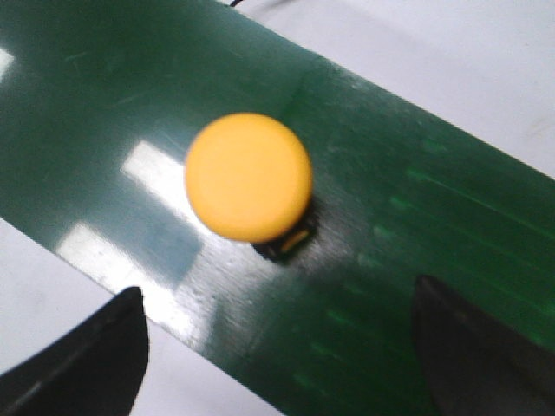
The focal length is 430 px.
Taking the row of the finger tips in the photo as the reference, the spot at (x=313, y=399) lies below it.
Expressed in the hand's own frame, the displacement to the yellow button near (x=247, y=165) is 1.2 centimeters left, 3.5 centimeters up and 2.7 centimeters forward.
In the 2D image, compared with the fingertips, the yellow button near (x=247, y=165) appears higher.
